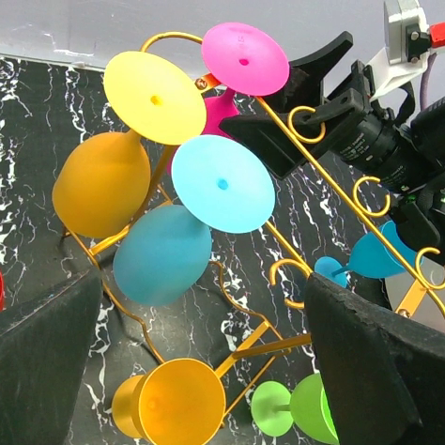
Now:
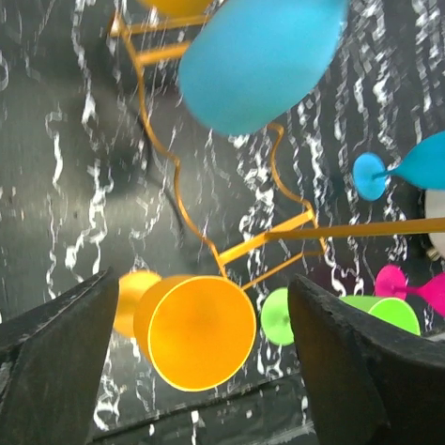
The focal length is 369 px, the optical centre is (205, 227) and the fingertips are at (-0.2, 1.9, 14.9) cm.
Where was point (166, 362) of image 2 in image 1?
[160, 439]
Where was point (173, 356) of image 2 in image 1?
[165, 436]
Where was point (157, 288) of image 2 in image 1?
[142, 377]
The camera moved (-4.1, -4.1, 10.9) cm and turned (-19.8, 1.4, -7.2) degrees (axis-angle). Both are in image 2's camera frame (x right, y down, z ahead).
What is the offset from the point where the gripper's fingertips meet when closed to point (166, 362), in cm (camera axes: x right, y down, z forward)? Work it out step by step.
Same point in image 1: (160, 439)
Lens distortion: small
Without the rotation = (160, 439) rotated by (19.8, -1.4, 7.2) degrees = (141, 287)
Disparity in y = 287 - 362 = -75 px
Pixels from centre = 287 - 227 = 60 px
Depth = (focal length × move down - pixels from centre × move ahead) / disparity = (369 × (-4.1) - 60 × 10.9) / (-75) = (-1512.9 - 654) / (-75) = -2166.9 / (-75) = 28.9 cm
Right of the camera = (x - centre x) × depth / focal length = (166 - 205) × 28.9 / 369 = -3.1 cm
Down from the camera = (y - centre y) × depth / focal length = (362 - 227) × 28.9 / 369 = 10.6 cm
From the fingertips = (right, down, depth) - fingertips = (-3.1, 10.6, 28.9) - (-0.2, 1.9, 14.9) = (-2.9, 8.7, 14.0) cm
Between the fingers? no
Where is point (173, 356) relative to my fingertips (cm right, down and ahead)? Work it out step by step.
Same point in image 1: (165, 436)
Lens distortion: small
Without the rotation = (165, 436) rotated by (19.8, -1.4, 7.2) degrees = (145, 285)
Disparity in y = 285 - 356 = -71 px
Pixels from centre = 285 - 227 = 58 px
Depth = (focal length × move down - pixels from centre × move ahead) / disparity = (369 × (-4.1) - 58 × 10.9) / (-71) = (-1512.9 - 632.2) / (-71) = -2145.1 / (-71) = 30.2 cm
Right of the camera = (x - centre x) × depth / focal length = (173 - 205) × 30.2 / 369 = -2.6 cm
Down from the camera = (y - centre y) × depth / focal length = (356 - 227) × 30.2 / 369 = 10.6 cm
From the fingertips = (right, down, depth) - fingertips = (-2.6, 10.6, 30.2) - (-0.2, 1.9, 14.9) = (-2.4, 8.7, 15.3) cm
Between the fingers? no
